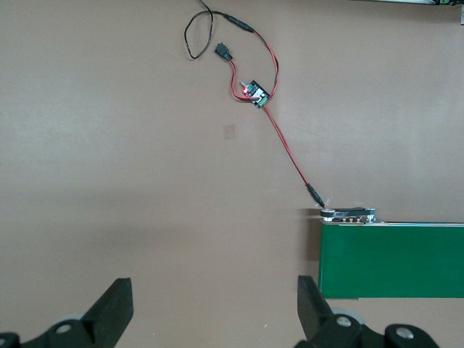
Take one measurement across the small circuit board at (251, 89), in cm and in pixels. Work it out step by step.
Physical size ≈ 5.9 cm
Edge pixels: (244, 82), (264, 102)
Size in the image = √((264 − 244)² + (102 − 82)²) = 28 px
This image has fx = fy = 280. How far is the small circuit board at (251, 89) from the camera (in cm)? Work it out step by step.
Distance = focal length × physical size / size in the image = 280 × 5.9 / 28 = 59.0 cm
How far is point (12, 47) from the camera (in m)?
0.56
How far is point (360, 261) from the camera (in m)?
0.55
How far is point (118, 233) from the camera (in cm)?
59.9
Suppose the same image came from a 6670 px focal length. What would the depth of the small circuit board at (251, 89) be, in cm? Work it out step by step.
Distance = focal length × physical size / size in the image = 6670 × 5.9 / 28 = 1405.5 cm
